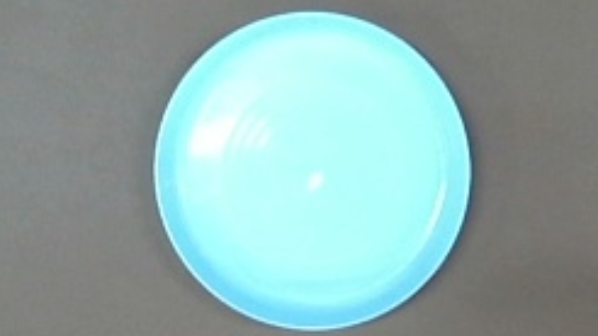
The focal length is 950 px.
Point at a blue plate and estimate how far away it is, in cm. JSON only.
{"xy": [314, 166], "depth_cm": 56.7}
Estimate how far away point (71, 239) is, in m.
0.572
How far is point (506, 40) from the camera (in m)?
0.570
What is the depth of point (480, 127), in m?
0.575
